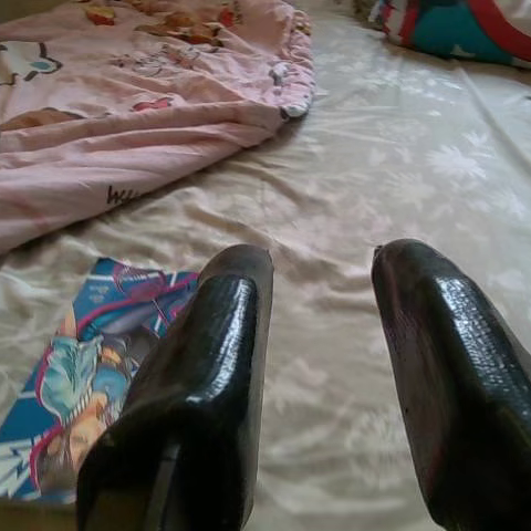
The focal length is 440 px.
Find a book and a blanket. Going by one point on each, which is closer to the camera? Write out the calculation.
Book: pixel (123, 310), depth ~ 38.5 cm
Blanket: pixel (91, 104), depth ~ 64.4 cm
Compare the depths: 38.5 < 64.4
Closer to the camera: book
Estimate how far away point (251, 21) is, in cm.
96.2
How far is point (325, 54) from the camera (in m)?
0.95
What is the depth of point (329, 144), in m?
0.66
